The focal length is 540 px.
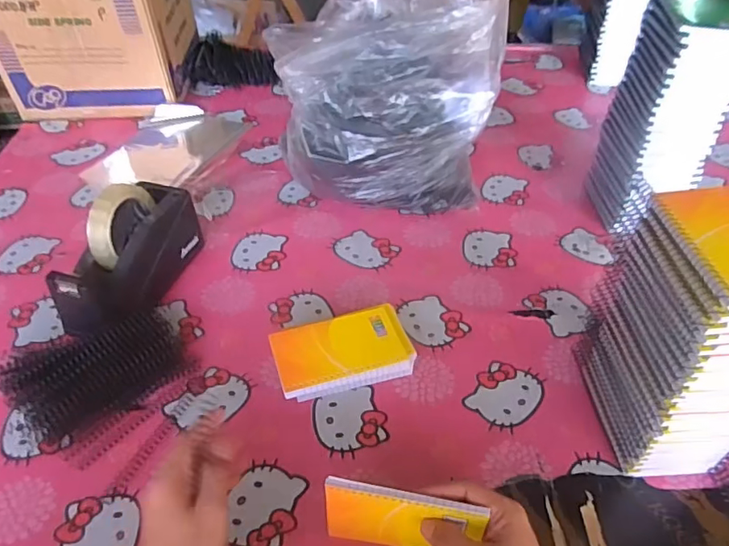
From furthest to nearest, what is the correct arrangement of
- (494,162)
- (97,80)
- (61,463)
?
(97,80), (494,162), (61,463)

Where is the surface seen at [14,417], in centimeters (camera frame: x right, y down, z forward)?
(-35.5, 14.9, 54.2)

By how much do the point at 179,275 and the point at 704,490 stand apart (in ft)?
2.128

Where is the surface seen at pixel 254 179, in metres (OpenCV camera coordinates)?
(-0.178, -0.147, 0.906)

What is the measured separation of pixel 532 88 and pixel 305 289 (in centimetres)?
73.5

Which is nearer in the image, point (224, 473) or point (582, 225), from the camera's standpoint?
point (224, 473)

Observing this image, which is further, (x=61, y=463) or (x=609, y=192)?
(x=609, y=192)

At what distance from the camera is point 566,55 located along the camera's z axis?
49.93 inches

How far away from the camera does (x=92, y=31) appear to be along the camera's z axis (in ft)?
3.181

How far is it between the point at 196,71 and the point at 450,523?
3.415 ft

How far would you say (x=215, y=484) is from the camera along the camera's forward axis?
38.5 centimetres

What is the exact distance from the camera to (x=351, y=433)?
53.7cm

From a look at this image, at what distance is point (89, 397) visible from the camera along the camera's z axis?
21.83 inches

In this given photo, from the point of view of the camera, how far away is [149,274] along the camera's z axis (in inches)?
25.36

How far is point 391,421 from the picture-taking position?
1.795 feet

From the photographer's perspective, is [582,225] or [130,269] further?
[582,225]

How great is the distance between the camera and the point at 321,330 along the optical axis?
0.577 m

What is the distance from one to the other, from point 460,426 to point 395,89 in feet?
1.459

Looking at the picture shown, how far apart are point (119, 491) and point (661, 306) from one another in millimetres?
510

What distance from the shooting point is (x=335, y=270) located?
729 mm

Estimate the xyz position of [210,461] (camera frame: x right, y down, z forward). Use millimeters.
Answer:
(-117, 145, 398)

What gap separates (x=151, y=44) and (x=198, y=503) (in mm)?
862

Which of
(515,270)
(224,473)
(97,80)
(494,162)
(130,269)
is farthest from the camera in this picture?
(97,80)
